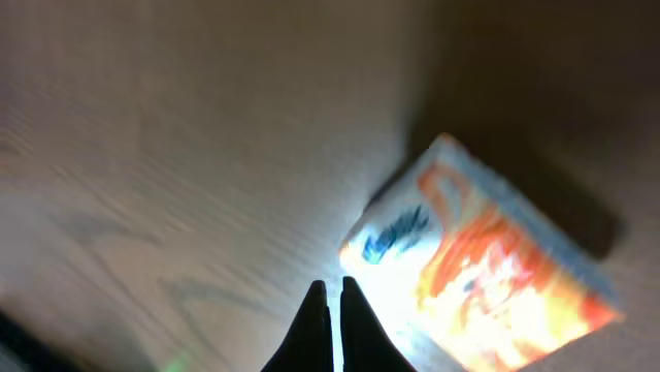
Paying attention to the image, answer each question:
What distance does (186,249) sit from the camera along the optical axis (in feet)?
0.653

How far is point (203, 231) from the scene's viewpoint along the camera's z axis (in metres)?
0.189

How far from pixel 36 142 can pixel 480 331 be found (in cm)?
28.6

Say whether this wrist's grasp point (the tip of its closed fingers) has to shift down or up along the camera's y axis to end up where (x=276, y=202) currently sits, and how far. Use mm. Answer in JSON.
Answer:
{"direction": "up", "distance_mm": 26}

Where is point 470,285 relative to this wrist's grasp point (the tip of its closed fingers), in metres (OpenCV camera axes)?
(0.048, -0.001, 0.016)

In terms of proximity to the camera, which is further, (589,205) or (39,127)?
(39,127)

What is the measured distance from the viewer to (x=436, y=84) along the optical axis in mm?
120

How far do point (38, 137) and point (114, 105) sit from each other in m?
0.085

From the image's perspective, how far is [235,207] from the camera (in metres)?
0.174

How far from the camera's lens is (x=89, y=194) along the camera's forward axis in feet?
0.723

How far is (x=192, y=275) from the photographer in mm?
203

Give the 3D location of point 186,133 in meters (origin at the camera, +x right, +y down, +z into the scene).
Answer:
(-0.073, -0.026, 0.172)

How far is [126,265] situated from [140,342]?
0.068 meters

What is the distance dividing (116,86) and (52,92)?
0.193ft

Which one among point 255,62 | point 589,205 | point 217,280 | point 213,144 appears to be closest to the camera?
point 589,205

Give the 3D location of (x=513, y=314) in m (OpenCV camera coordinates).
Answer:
(0.060, 0.042, 0.107)

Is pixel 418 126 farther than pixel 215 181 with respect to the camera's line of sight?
No

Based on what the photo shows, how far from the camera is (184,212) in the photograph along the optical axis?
190mm

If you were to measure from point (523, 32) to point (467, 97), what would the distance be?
25mm

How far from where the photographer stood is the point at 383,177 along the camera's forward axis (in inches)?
5.43

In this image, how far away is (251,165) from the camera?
6.39 inches

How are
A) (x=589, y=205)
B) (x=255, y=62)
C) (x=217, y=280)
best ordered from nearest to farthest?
(x=589, y=205)
(x=255, y=62)
(x=217, y=280)

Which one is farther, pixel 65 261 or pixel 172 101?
pixel 65 261

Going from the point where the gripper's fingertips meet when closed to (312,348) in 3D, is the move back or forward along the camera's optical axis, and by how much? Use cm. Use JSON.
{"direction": "back", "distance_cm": 3.0}

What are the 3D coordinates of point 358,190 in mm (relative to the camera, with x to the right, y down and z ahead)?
(13, 3, 144)

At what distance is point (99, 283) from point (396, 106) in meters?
0.253

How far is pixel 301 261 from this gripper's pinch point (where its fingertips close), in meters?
0.074
